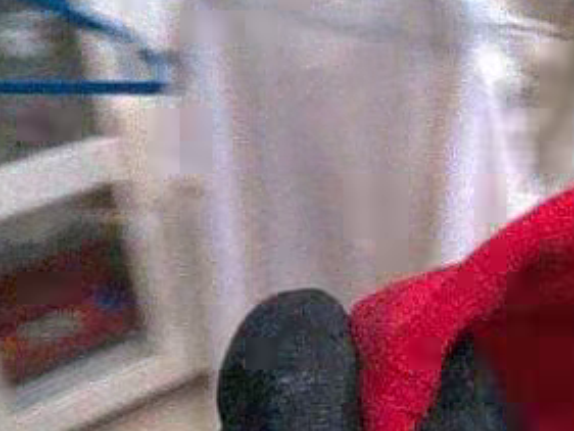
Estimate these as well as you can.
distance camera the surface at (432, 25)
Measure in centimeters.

53.5

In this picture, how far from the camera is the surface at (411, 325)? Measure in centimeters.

7.3

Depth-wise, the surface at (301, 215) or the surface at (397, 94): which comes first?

surface at (397, 94)

